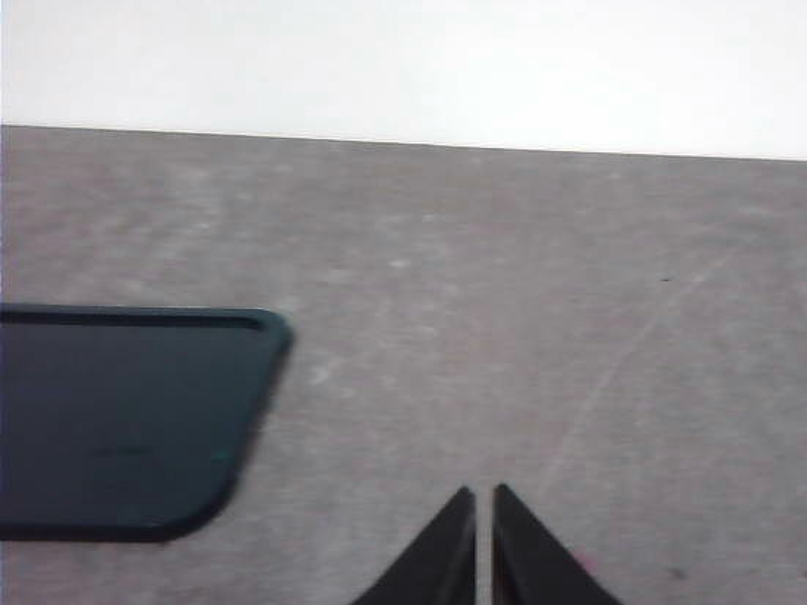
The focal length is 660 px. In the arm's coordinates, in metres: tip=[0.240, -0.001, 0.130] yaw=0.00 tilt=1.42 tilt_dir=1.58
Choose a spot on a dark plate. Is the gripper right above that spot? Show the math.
Dark plate: at (116, 425)
Where the gripper would land: below the picture
Error right in the picture ≈ -0.168 m
Error up in the picture ≈ 0.152 m
Picture right, in the arm's axes = (cos(yaw), sin(yaw)) = (cos(0.00), sin(0.00)) = (1.000, 0.000)
Picture up, in the arm's axes = (-sin(yaw), cos(yaw)) = (0.000, 1.000)
Move = error right × picture right + error up × picture up = -0.168 × (1.000, 0.000) + 0.152 × (0.000, 1.000) = (-0.168, 0.152) m
Goal = tip + move = (0.240, -0.001) + (-0.168, 0.152) = (0.072, 0.151) m
Distance to move = √((-0.168)² + 0.152²) = 0.227 m
Lined up (within 0.02 m)? 0.227 ≥ 0.02, so no
